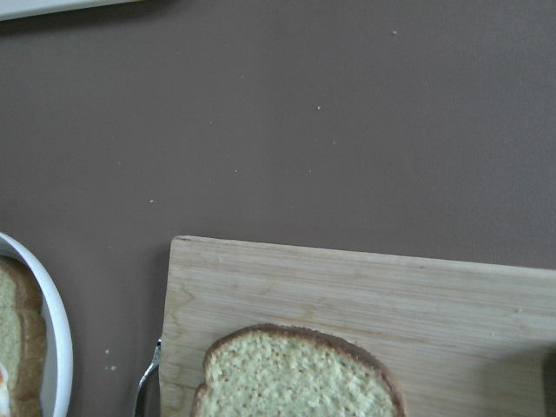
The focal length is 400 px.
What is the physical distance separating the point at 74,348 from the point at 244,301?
144 millimetres

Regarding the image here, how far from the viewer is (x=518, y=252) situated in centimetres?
19.8

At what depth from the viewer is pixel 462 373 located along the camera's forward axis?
0.187 metres

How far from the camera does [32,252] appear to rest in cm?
30.3

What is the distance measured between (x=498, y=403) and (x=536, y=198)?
99 mm

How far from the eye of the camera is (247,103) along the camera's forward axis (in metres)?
0.256

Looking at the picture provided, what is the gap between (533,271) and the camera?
18.3 centimetres

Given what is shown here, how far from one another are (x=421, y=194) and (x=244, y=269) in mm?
106

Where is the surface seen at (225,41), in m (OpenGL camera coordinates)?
(-0.036, 0.110, -0.266)

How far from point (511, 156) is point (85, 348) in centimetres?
29.1

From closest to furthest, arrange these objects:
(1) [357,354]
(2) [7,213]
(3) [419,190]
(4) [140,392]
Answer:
(1) [357,354] → (3) [419,190] → (4) [140,392] → (2) [7,213]

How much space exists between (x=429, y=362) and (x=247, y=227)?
124 mm

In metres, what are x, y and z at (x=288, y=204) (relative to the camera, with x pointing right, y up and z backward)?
(0.006, 0.002, -0.240)

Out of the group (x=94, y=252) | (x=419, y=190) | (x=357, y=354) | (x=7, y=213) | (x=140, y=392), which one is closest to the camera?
(x=357, y=354)

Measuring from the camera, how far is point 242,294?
0.225 metres

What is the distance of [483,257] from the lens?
203 mm

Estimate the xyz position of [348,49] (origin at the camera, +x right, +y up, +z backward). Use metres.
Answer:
(0.041, 0.094, -0.238)

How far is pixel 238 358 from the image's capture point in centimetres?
20.3

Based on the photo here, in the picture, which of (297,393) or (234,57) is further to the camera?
(234,57)

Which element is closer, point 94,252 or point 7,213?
point 94,252

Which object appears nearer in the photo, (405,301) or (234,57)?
(405,301)

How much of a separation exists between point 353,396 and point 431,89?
0.163m

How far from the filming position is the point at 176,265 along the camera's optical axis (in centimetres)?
24.1
